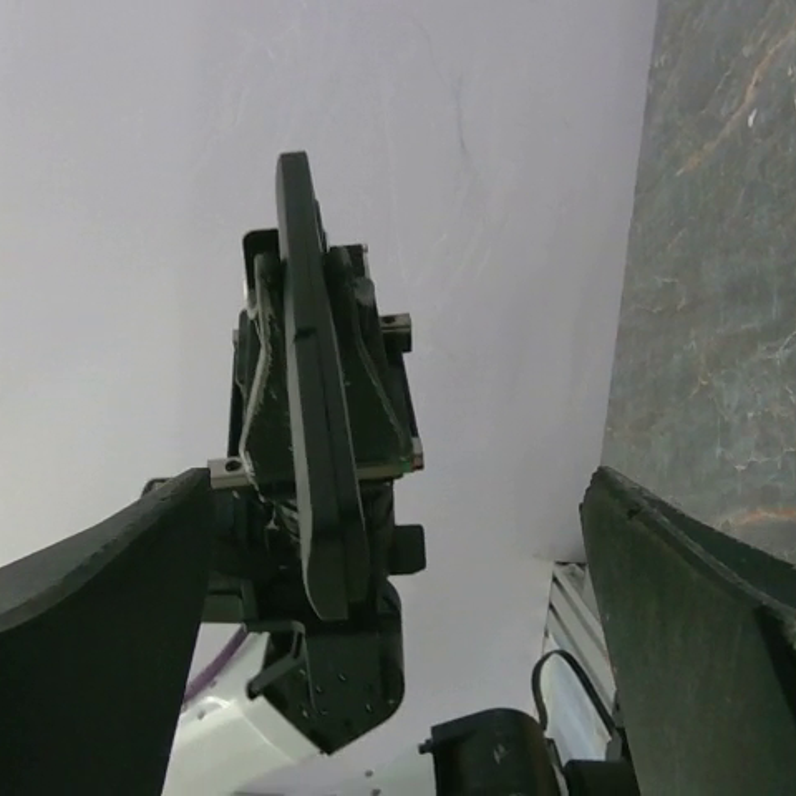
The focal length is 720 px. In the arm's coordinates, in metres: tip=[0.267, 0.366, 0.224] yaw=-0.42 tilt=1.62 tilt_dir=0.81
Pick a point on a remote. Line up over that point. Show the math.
Remote: pixel (300, 380)
Where the gripper would land: (398, 480)
Offset right in the image ≈ 0.004 m
Offset up in the image ≈ 0.029 m
Image right, in the arm's axes = (cos(yaw), sin(yaw)) = (cos(-0.42), sin(-0.42)) = (0.913, -0.408)
Image up, in the arm's axes = (-sin(yaw), cos(yaw)) = (0.408, 0.913)
Move = offset right × image right + offset up × image up = 0.004 × (0.913, -0.408) + 0.029 × (0.408, 0.913) = (0.015, 0.025) m
Target = tip + move = (0.267, 0.366) + (0.015, 0.025) = (0.282, 0.391) m
Length of the move = √(0.015² + 0.025²) = 0.029 m
Lined up before the move (within 0.02 m)? 0.029 ≥ 0.02, so no
